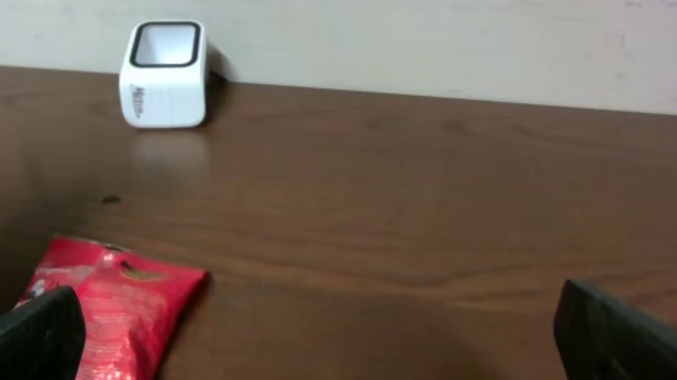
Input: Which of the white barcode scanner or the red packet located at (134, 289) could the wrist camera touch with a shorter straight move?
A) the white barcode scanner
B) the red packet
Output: B) the red packet
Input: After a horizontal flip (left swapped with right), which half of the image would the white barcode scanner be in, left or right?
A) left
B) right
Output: B) right
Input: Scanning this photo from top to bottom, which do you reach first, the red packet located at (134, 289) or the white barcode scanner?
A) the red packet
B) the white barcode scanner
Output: B) the white barcode scanner
